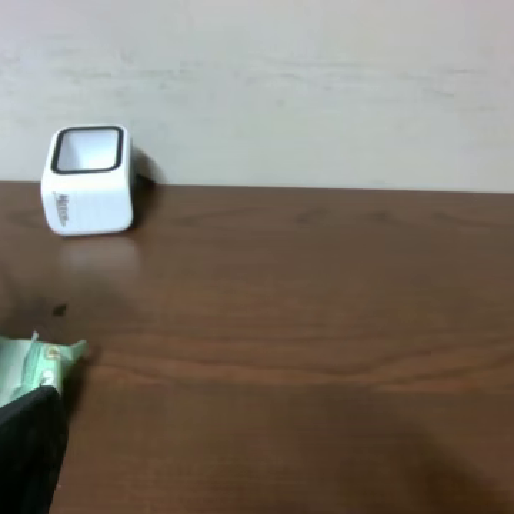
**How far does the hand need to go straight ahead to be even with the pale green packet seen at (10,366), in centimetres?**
16.6

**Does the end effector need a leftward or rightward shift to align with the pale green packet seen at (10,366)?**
left

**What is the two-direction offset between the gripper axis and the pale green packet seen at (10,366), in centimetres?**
left by 18.1 and down by 11.7

